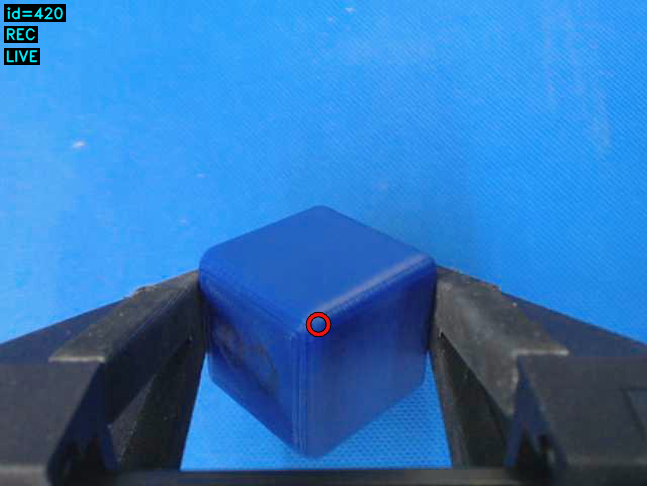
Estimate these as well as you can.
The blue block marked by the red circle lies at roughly 12.4 cm from the camera.
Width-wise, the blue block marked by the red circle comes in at 5.6 cm.
